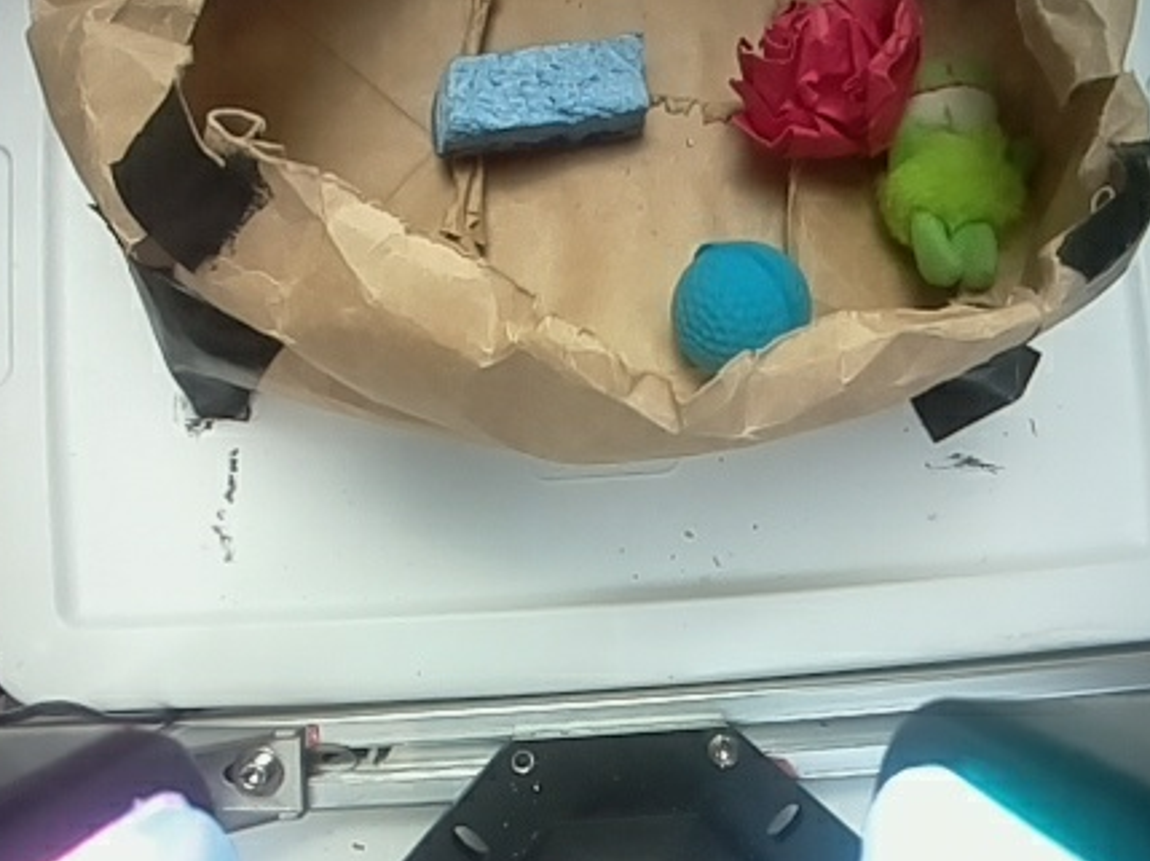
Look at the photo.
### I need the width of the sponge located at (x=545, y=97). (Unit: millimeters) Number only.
30

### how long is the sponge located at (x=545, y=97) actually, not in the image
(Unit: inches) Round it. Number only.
3

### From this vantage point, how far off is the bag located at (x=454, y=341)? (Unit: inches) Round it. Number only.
7

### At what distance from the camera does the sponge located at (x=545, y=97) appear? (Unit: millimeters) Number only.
267

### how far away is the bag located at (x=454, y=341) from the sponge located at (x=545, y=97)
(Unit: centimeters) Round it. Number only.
14

